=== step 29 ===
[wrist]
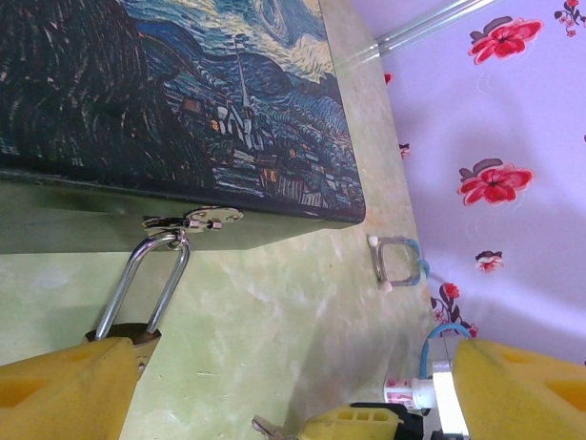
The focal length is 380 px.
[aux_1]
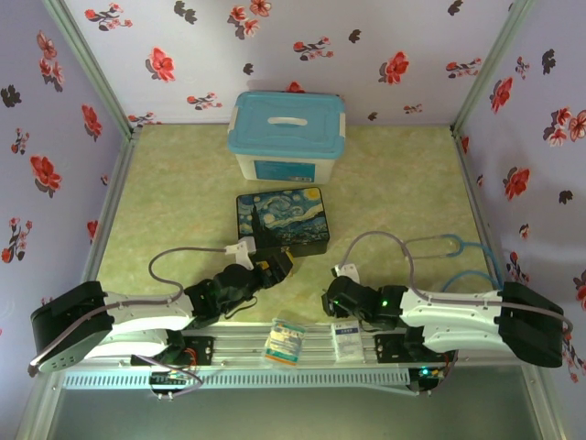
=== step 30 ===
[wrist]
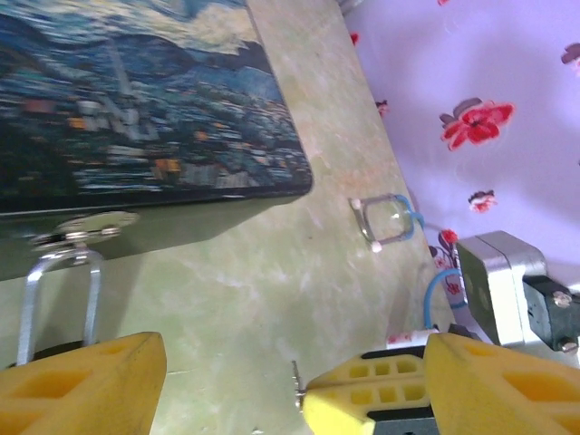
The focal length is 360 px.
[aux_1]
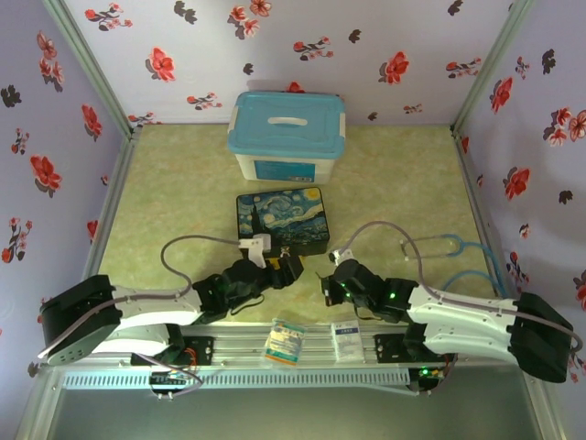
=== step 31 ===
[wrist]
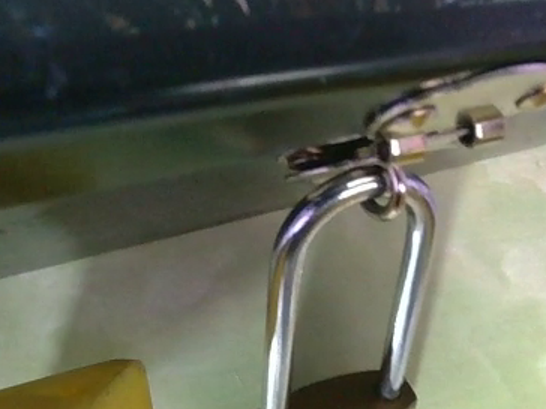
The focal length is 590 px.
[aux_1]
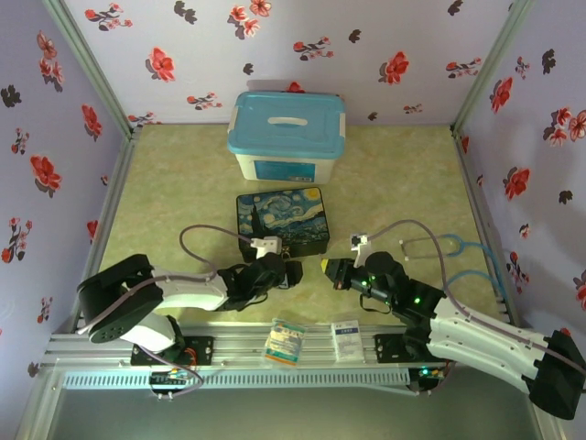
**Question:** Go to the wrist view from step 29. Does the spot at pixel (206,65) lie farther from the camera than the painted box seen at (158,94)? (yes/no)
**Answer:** Yes.

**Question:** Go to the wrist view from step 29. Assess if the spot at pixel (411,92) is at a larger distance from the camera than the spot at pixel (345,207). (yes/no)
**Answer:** Yes.

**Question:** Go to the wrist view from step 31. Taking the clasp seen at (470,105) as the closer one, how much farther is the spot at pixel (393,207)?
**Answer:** 0.9 inches.

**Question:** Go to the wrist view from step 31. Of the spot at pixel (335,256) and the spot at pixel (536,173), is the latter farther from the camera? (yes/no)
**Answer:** Yes.

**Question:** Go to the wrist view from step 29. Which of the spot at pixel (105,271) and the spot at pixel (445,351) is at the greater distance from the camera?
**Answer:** The spot at pixel (445,351) is deeper.

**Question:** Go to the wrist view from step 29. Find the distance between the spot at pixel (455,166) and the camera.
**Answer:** Somewhere near 27.9 inches.

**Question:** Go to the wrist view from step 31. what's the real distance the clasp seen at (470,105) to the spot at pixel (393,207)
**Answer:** Estimated: 0.9 inches.

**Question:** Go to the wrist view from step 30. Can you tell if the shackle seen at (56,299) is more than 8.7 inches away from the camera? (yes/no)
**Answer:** No.

